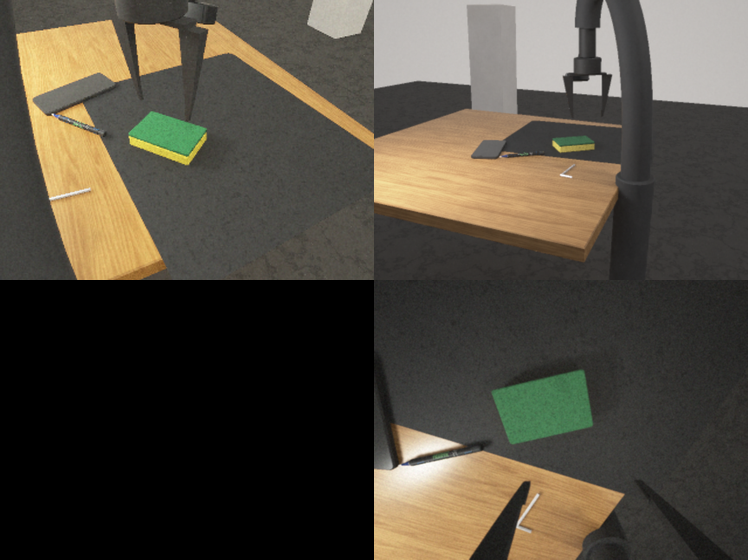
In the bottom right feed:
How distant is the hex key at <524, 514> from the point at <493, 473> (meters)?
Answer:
Estimated: 0.094 meters.
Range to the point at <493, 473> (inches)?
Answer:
The camera is 8.8 inches from the point at <493, 473>.
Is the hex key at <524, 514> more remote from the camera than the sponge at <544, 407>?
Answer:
Yes
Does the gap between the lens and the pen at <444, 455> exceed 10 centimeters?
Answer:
Yes
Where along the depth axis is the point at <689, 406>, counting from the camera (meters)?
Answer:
Roughly 0.205 meters.
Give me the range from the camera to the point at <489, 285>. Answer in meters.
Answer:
I'd say 0.154 meters.
